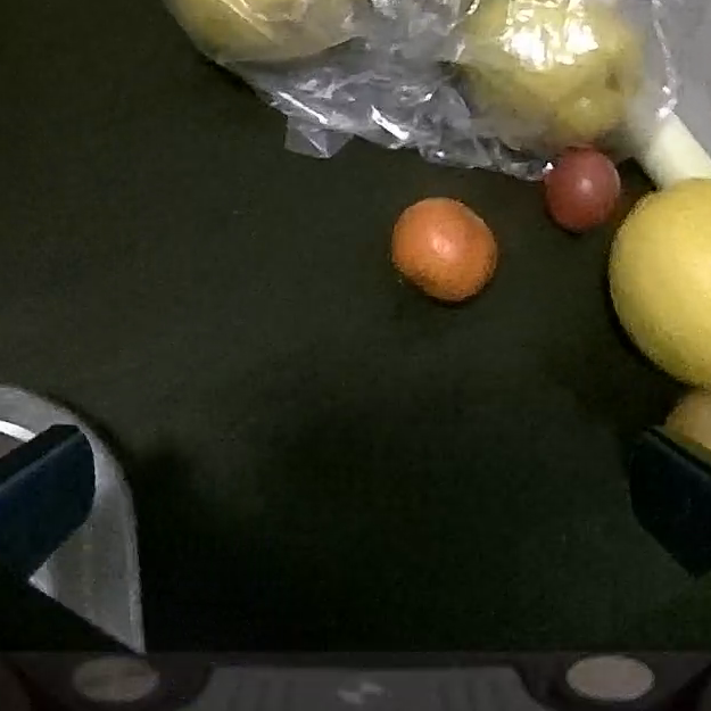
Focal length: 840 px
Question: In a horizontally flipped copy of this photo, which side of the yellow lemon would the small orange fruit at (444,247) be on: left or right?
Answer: right

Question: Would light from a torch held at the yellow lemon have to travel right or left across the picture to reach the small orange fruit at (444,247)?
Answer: left

